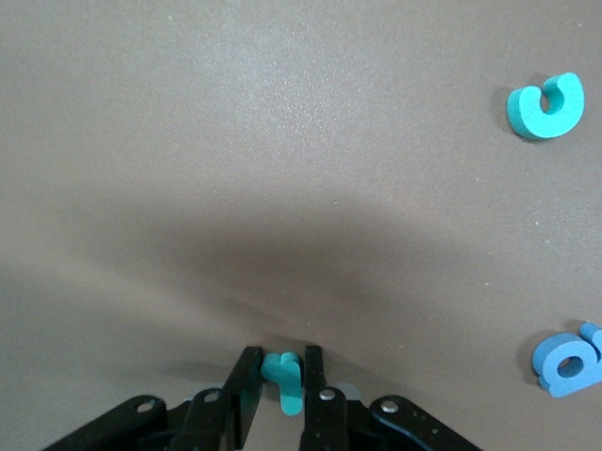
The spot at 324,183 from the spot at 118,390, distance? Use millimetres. 126 millimetres
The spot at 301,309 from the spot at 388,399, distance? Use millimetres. 52 millimetres
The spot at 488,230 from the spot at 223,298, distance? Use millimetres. 113 millimetres
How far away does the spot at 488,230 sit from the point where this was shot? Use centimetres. 14.9 centimetres
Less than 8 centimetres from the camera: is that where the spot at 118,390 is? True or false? false
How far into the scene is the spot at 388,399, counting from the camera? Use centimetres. 11.2 centimetres
